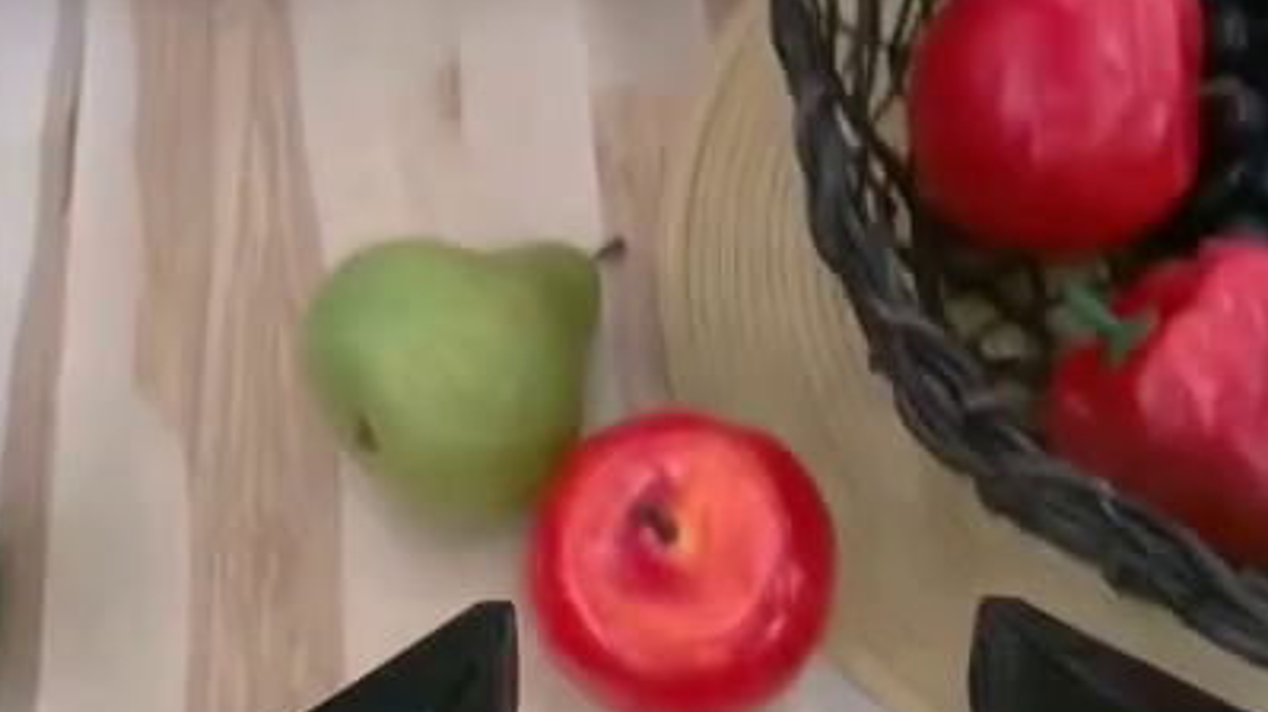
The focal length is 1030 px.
> Reading the image from right to left, which do you come to first, the yellow-green pear near <456, 370> or the red apple near <678, 567>?
the red apple
> From the viewpoint of someone facing the lens, which side is the red apple near <678, 567> on when compared to the yellow-green pear near <456, 370>, right or left?
left
